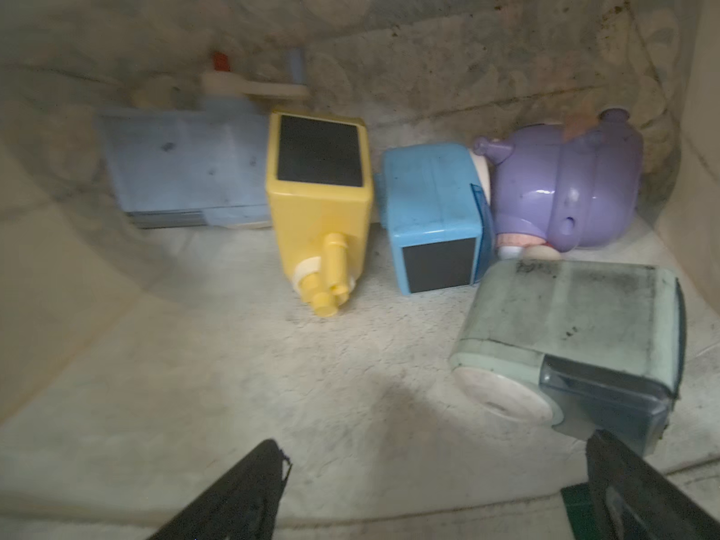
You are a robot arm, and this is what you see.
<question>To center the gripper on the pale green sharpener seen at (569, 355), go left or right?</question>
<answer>right</answer>
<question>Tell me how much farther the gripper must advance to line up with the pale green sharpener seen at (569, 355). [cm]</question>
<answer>2.8</answer>
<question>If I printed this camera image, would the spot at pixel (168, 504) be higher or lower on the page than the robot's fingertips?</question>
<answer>lower</answer>
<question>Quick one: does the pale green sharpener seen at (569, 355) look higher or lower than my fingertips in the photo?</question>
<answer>higher</answer>
